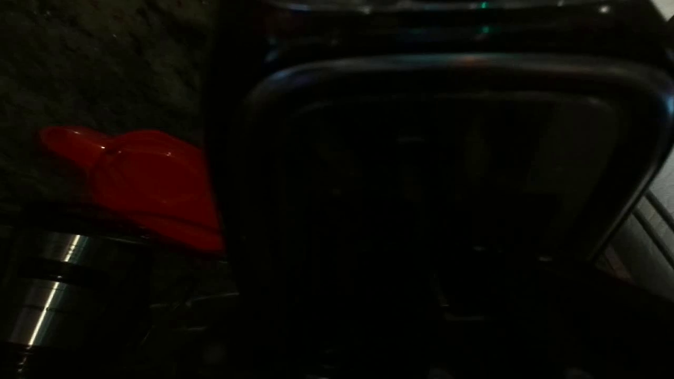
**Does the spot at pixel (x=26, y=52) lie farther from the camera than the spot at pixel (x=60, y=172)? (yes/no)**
no

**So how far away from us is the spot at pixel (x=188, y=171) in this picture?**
40.7 centimetres

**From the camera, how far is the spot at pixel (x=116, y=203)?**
43.6 centimetres

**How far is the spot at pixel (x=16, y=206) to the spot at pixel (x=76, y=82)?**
22.0 centimetres

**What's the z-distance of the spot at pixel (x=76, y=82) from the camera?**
34.3 centimetres

